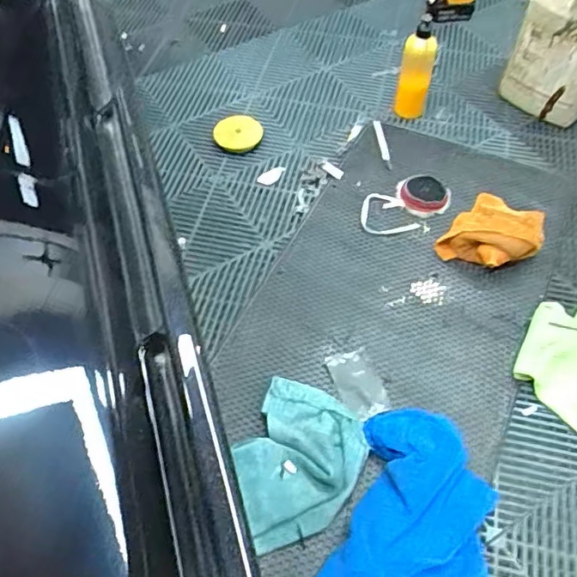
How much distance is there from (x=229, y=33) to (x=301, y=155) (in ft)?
1.782

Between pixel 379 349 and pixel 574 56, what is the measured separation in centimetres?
70.5

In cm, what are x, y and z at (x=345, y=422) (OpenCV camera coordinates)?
(8.1, 19.0, 82.7)

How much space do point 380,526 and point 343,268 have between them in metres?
0.440

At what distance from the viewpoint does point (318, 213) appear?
1102mm

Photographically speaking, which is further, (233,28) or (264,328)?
(233,28)

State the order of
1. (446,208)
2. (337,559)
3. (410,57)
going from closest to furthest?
(337,559), (446,208), (410,57)

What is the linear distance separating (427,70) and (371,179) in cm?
29.0

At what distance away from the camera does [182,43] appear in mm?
1502

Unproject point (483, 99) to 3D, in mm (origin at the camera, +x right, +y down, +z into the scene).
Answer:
(433, -420, 1296)

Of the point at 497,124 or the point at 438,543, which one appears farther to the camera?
the point at 497,124

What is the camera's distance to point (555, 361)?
891mm

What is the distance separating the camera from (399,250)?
3.396 ft

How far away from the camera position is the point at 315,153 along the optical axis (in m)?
1.204

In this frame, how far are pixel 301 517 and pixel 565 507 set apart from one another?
35.4 cm

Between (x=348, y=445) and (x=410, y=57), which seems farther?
(x=410, y=57)

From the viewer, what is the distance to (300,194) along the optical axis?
1.124m

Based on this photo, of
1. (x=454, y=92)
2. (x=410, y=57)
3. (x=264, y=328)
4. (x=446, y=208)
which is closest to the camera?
(x=264, y=328)

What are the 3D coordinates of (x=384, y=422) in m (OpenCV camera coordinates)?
(0.133, 0.186, 0.813)

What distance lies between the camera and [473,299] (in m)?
0.969

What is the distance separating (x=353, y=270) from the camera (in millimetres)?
1014

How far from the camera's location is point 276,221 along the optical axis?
1.097 metres

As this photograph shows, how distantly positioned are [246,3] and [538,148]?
957 mm
